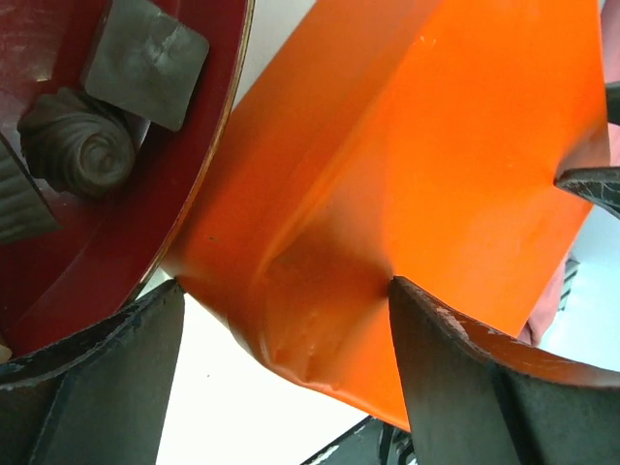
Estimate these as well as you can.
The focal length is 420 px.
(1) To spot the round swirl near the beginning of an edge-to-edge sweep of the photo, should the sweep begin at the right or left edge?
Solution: Left
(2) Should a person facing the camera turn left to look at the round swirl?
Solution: No
